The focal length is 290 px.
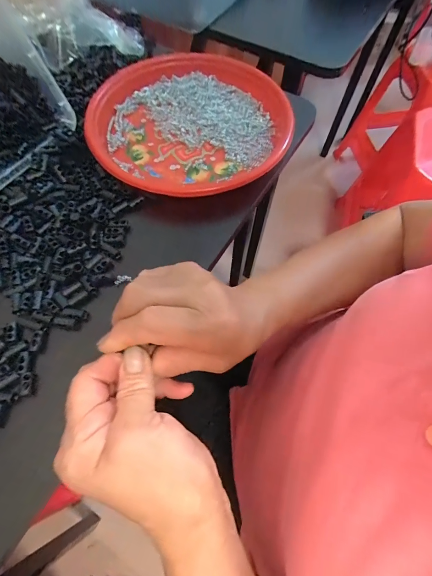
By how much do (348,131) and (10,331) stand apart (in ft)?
5.320

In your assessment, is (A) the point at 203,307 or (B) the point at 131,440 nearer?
(B) the point at 131,440

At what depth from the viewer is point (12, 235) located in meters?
0.286

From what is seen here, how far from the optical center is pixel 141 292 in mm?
189

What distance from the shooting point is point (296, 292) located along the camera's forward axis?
28.5cm

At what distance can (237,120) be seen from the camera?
14.38 inches

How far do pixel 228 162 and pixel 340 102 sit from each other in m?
1.138

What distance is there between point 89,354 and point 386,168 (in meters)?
1.275

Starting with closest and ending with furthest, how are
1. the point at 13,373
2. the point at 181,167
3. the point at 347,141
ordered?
the point at 13,373
the point at 181,167
the point at 347,141

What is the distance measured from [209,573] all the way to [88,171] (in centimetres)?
34.9

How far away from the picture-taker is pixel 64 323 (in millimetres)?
257

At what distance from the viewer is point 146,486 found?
0.497 feet

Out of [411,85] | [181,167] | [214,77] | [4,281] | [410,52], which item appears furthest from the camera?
[411,85]

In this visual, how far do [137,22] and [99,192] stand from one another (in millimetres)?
359

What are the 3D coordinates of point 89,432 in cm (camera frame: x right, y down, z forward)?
(-7.0, 7.9, 16.1)

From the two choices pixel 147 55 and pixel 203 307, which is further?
pixel 147 55

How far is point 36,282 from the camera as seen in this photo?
0.272m

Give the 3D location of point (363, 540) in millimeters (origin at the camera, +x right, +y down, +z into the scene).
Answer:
(73, 124, 145)

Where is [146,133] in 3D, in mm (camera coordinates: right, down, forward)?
(-86, -189, 360)

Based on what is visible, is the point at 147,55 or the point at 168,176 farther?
the point at 147,55

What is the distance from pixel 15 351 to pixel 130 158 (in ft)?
0.785

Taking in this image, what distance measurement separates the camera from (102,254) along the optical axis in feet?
0.942

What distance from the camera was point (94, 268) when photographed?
0.280m
